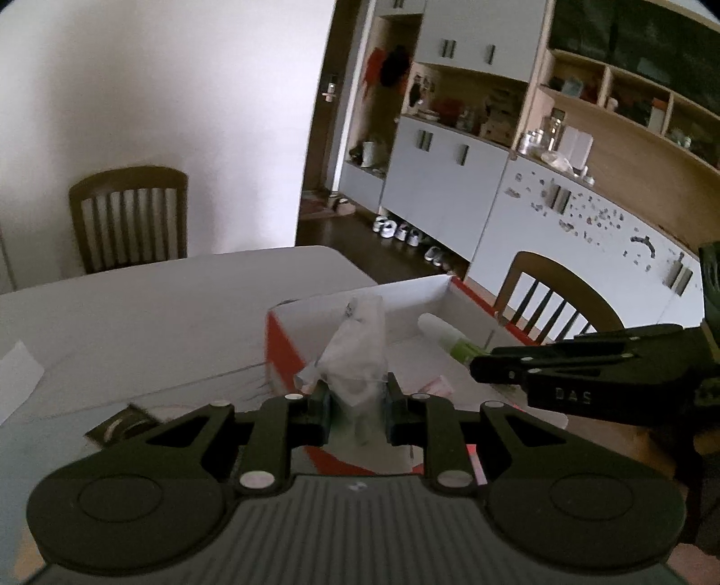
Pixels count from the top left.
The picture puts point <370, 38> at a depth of 2.4 meters.
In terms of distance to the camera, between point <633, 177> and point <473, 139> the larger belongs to point <473, 139>.
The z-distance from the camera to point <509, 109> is 1.9 meters.
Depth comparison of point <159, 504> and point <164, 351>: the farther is point <164, 351>.
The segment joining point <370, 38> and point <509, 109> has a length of 1.5 meters.
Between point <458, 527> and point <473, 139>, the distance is 2.3 meters.
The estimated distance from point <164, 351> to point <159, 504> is 0.4 meters.
